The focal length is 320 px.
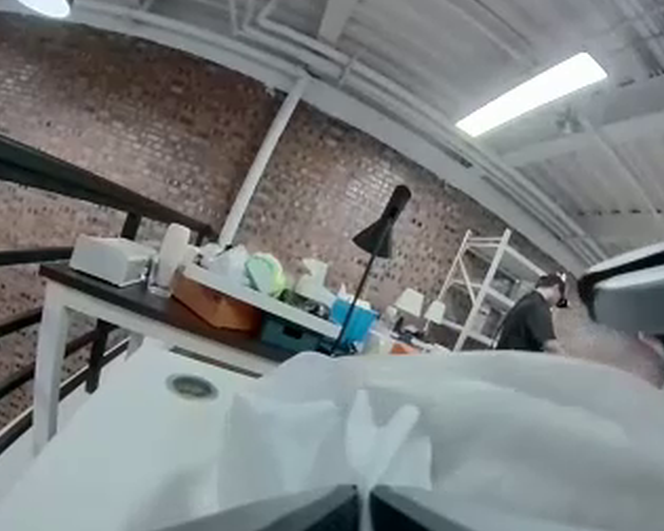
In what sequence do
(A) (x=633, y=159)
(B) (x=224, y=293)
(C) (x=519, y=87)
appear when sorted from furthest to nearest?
(A) (x=633, y=159)
(C) (x=519, y=87)
(B) (x=224, y=293)

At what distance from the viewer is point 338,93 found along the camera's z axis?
9.632ft

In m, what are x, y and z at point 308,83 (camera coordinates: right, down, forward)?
(-0.224, -1.685, 2.861)

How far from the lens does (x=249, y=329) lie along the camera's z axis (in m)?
0.751

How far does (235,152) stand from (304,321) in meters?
2.502

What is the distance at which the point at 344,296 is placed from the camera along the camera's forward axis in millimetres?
1245

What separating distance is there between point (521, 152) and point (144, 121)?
10.675ft

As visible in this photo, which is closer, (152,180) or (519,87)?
(519,87)

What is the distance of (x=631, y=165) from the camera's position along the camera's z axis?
2.179 metres

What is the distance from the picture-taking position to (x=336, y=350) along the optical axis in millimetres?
820

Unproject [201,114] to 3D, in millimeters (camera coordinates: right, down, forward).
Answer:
(-1149, -1363, 2729)

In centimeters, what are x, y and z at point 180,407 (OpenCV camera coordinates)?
(-16.9, 14.9, 30.9)

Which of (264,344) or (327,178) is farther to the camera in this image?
(327,178)

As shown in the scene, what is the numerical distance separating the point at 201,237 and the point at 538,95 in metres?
2.537

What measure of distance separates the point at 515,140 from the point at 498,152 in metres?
0.209

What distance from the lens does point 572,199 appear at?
319.6 cm

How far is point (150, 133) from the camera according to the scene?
2.633m

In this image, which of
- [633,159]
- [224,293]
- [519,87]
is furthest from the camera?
[633,159]

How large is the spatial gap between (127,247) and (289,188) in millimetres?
2233

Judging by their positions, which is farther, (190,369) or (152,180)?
(152,180)

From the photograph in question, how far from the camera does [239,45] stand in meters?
2.620

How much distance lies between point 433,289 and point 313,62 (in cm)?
238.2

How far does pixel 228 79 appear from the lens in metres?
2.770
